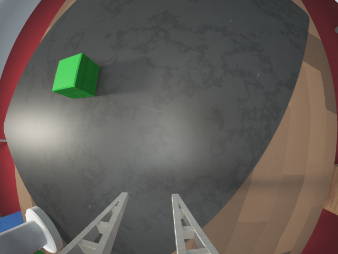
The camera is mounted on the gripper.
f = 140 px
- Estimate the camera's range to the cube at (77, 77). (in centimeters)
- approximately 10.7 cm
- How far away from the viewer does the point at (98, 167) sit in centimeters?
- approximately 13.3 cm
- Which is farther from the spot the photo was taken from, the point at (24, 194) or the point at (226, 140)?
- the point at (24, 194)
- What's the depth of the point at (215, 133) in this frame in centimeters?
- approximately 12.3 cm
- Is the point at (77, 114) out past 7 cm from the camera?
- yep
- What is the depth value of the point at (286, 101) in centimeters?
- approximately 11.5 cm
